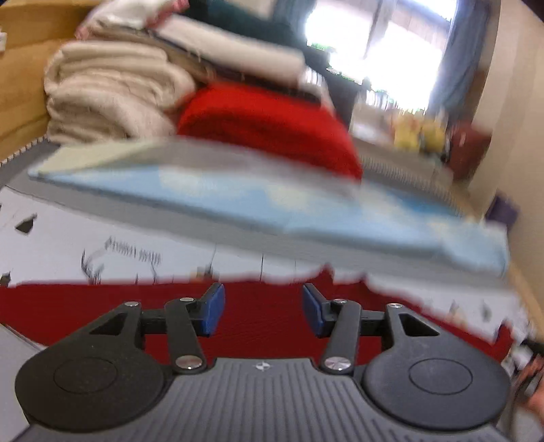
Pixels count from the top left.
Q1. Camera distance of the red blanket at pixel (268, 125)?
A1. Approx. 0.625 m

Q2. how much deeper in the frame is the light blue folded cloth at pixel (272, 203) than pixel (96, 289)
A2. Approx. 0.313 m

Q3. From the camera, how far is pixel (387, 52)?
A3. Approx. 1.528 m

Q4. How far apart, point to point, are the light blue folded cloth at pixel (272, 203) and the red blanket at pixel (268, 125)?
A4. Approx. 0.207 m

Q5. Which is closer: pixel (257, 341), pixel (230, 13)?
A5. Pixel (257, 341)

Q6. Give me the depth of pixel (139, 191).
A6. Approx. 0.560 m

